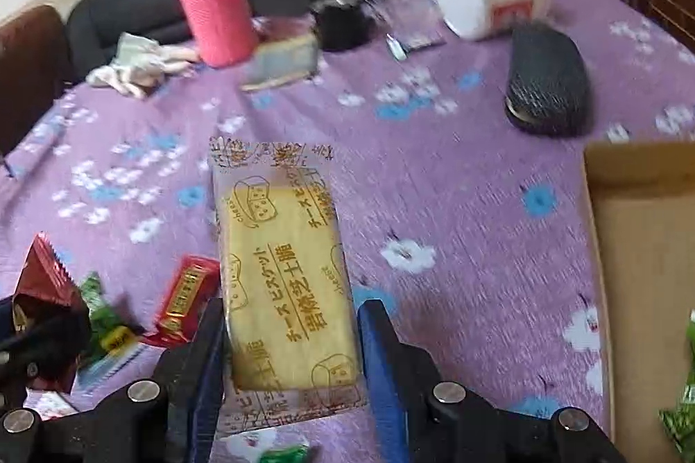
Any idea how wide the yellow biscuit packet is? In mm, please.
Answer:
35 mm
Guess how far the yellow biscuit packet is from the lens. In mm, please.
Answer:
120 mm
